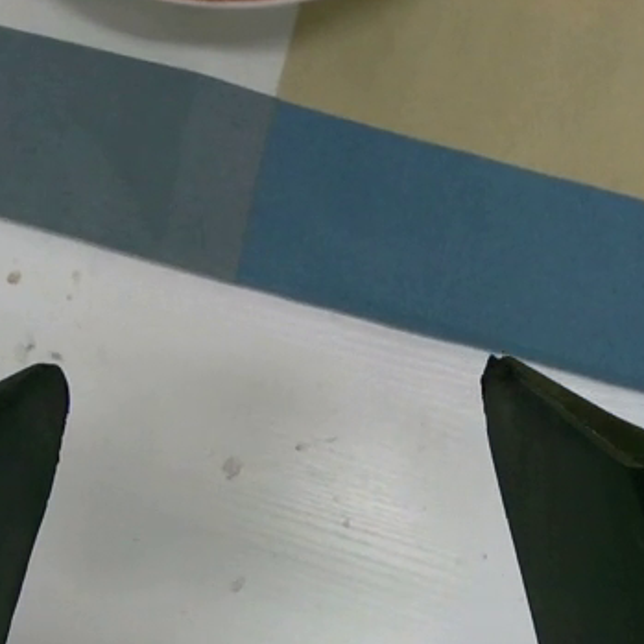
fingertip-to-placemat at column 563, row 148 distance:
148 millimetres
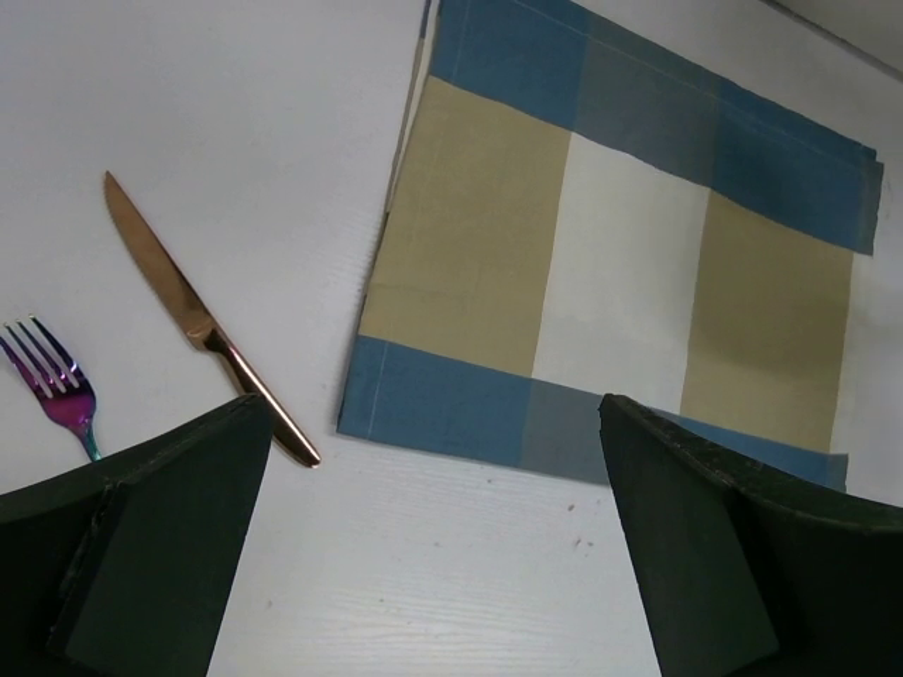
fingertip-to-fork distance:
270 millimetres
